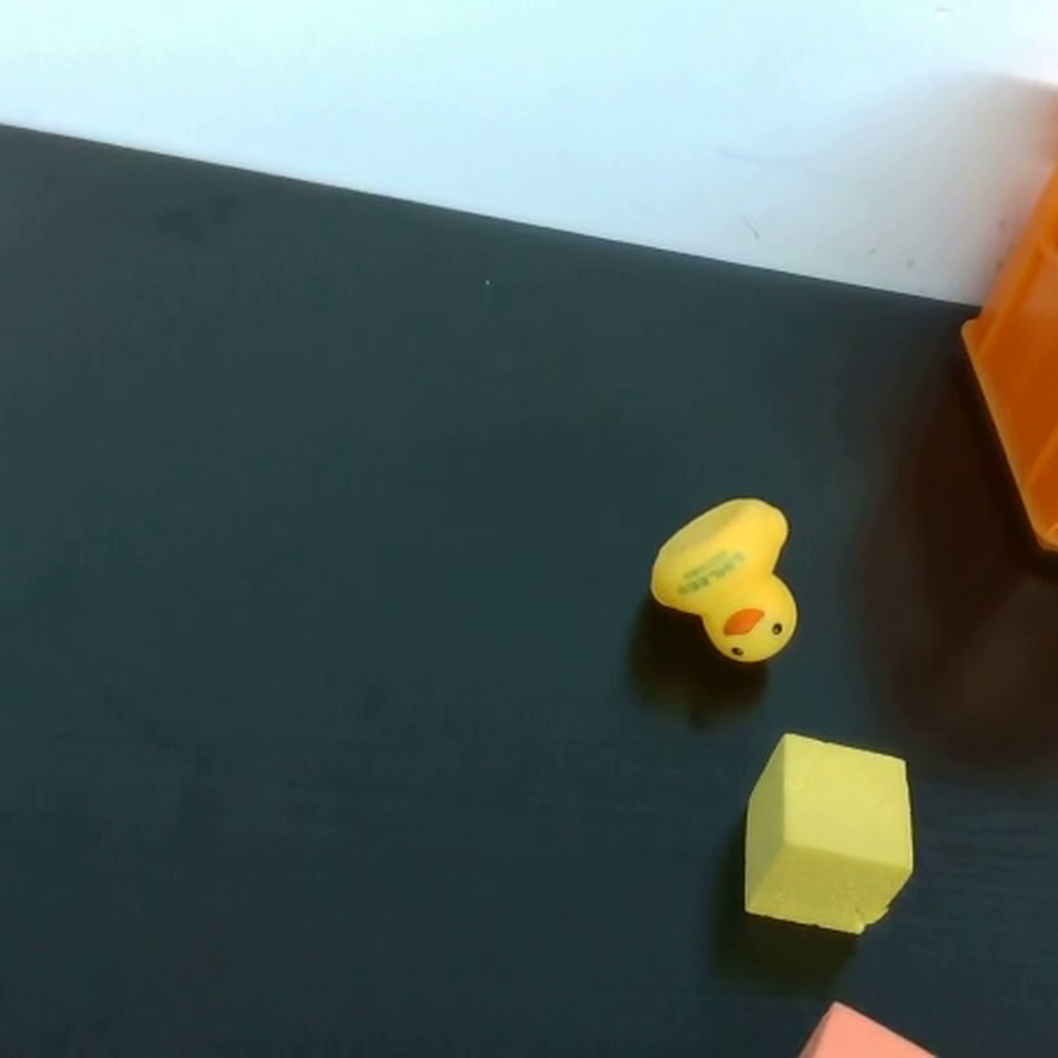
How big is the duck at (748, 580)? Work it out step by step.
Actual size ≈ 4.9 cm
Opposite edges: (683, 527), (796, 619)
Size in pixels = √((796 − 683)² + (619 − 527)²) = 146 px
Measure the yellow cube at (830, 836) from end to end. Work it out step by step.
Actual size ≈ 5.1 cm
Opposite edges: (812, 925), (848, 748)
Size in pixels = √((848 − 812)² + (925 − 748)²) = 181 px
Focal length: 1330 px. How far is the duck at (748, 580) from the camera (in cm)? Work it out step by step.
Distance from the camera = focal length × actual size / size in pixels = 1330 × 4.9 / 146 = 44.6 cm
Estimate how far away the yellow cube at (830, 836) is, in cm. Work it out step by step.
Distance from the camera = focal length × actual size / size in pixels = 1330 × 5.1 / 181 = 37.5 cm
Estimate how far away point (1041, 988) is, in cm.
38.7
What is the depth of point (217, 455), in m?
0.451
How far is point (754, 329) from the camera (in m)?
0.592
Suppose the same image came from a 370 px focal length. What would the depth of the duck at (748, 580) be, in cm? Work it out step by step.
Distance from the camera = focal length × actual size / size in pixels = 370 × 4.9 / 146 = 12.4 cm
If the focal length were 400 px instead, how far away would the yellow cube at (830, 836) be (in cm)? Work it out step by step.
Distance from the camera = focal length × actual size / size in pixels = 400 × 5.1 / 181 = 11.3 cm
